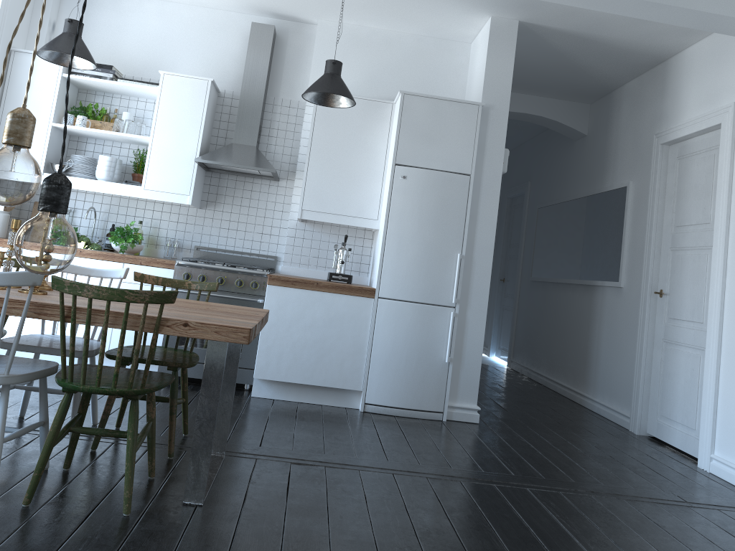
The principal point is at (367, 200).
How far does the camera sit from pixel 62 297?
2.34 m

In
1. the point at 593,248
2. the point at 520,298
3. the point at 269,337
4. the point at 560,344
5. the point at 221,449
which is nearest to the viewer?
the point at 221,449

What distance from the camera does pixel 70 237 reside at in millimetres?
816

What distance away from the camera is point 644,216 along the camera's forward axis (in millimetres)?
5382

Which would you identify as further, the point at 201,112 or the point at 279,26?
the point at 279,26

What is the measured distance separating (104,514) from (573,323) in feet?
17.1

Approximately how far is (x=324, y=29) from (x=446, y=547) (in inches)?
167

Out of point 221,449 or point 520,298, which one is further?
point 520,298

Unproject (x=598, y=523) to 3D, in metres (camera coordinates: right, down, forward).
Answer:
(1.05, 1.47, 2.87)

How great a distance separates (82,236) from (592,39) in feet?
14.4

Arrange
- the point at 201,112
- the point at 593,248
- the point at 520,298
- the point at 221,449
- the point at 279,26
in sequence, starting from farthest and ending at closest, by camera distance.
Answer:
the point at 520,298, the point at 593,248, the point at 279,26, the point at 201,112, the point at 221,449

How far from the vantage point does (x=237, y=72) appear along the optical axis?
5.54 meters

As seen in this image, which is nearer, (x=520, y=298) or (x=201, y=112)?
(x=201, y=112)

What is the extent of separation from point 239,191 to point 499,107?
2.28m

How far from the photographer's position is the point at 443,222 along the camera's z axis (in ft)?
15.4

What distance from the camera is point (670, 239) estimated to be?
16.5ft

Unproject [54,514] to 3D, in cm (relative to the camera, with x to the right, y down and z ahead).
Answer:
(-111, 111, 224)

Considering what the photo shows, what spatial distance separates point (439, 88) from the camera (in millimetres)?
5531

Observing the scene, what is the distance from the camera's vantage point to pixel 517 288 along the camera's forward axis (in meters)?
8.33

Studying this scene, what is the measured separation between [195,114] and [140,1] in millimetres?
1290

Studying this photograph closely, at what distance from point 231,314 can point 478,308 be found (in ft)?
7.64

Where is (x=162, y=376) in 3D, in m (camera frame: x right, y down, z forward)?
(-0.87, 0.74, 2.67)

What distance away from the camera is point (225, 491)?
2.67 meters
